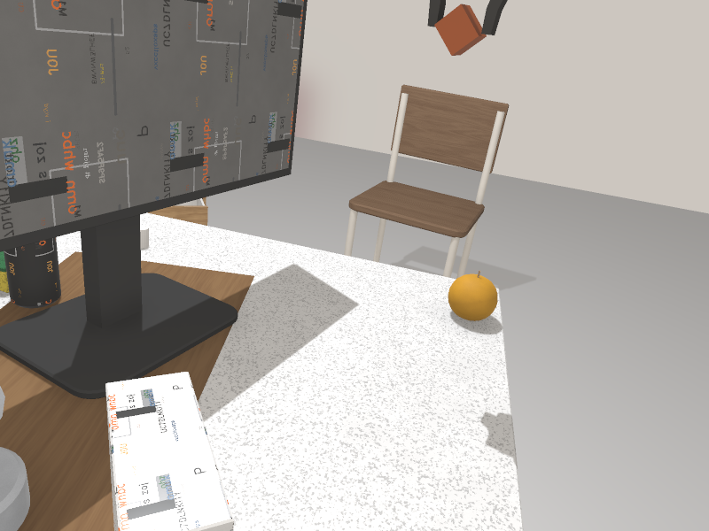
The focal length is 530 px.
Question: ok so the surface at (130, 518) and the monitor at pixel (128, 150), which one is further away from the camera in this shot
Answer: the monitor at pixel (128, 150)

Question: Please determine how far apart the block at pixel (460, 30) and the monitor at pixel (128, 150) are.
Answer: 13.6 in

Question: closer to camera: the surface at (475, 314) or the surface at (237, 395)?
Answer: the surface at (237, 395)

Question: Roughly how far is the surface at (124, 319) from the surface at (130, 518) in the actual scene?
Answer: 18.5 in

